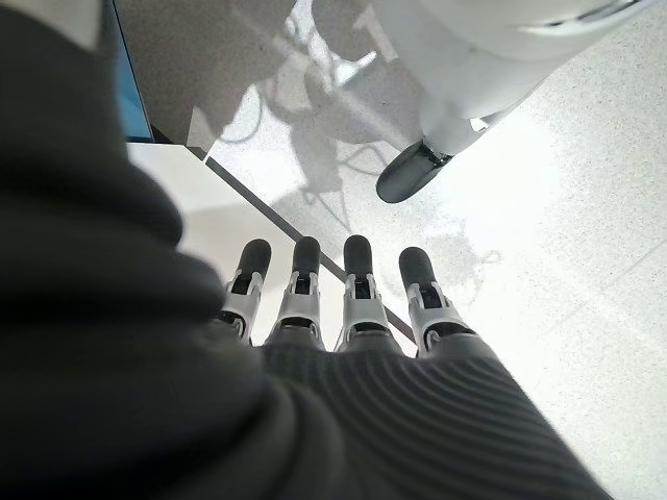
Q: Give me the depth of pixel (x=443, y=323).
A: 92 mm
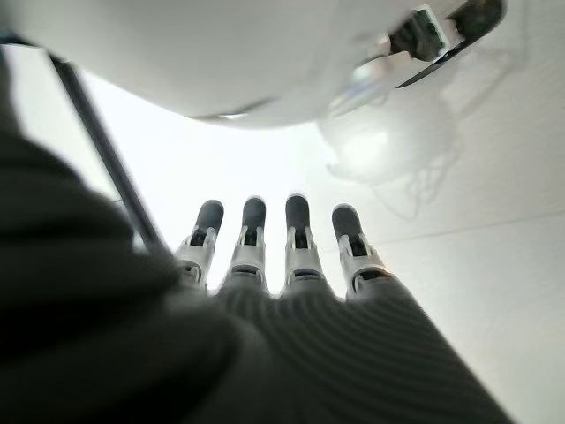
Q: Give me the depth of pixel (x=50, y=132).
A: 597 mm
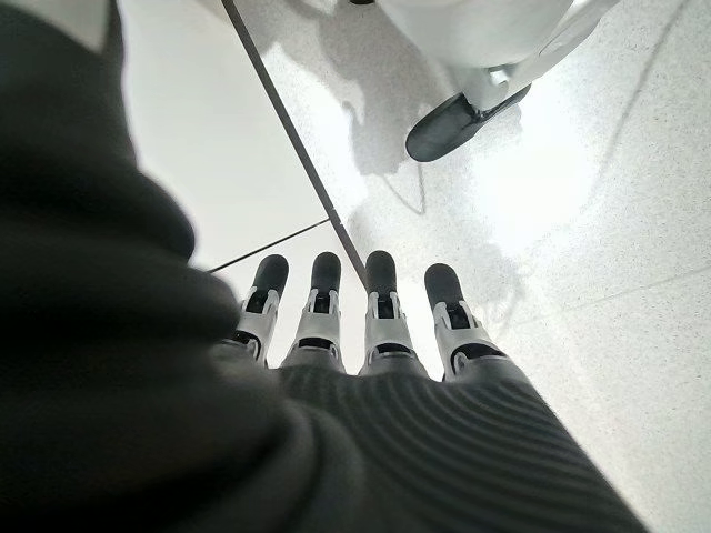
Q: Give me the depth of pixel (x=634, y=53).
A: 409 mm
